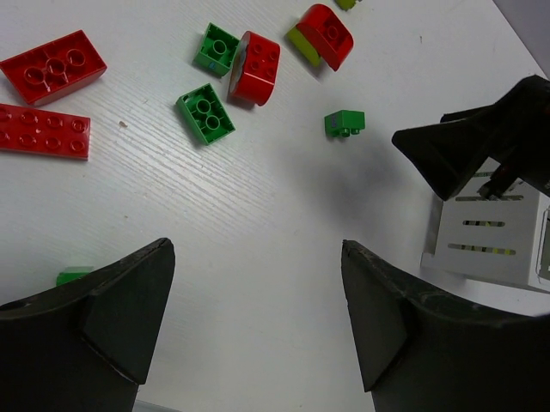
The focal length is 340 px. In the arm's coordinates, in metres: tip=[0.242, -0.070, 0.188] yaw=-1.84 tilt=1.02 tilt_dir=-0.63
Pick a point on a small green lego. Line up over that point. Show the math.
Small green lego: at (345, 123)
Spot straight below the gripper: (165, 235)
Offset right in the picture ≈ 0.176 m
Offset up in the picture ≈ 0.117 m
Picture right, in the arm's axes = (cos(yaw), sin(yaw)) = (cos(-1.84), sin(-1.84)) = (-0.266, -0.964)
Picture up, in the arm's axes = (-sin(yaw), cos(yaw)) = (0.964, -0.266)
Move = offset right × picture right + offset up × picture up = 0.176 × (-0.266, -0.964) + 0.117 × (0.964, -0.266) = (0.066, -0.201) m
Target = tip + move = (0.242, -0.070) + (0.066, -0.201) = (0.308, -0.271) m
Distance to move = √(0.066² + (-0.201)²) = 0.212 m
Lined up already (within 0.02 m)? 0.212 ≥ 0.02, so no
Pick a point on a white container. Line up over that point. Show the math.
White container: at (494, 232)
Spot straight below the gripper: (165, 235)
Offset right in the picture ≈ 0.348 m
Offset up in the picture ≈ -0.001 m
Picture right, in the arm's axes = (cos(yaw), sin(yaw)) = (cos(-1.84), sin(-1.84)) = (-0.266, -0.964)
Picture up, in the arm's axes = (-sin(yaw), cos(yaw)) = (0.964, -0.266)
Move = offset right × picture right + offset up × picture up = 0.348 × (-0.266, -0.964) + (-0.001) × (0.964, -0.266) = (-0.094, -0.335) m
Target = tip + move = (0.242, -0.070) + (-0.094, -0.335) = (0.148, -0.405) m
Distance to move = √((-0.094)² + (-0.335)²) = 0.348 m
Lined up already (within 0.02 m)? 0.348 ≥ 0.02, so no
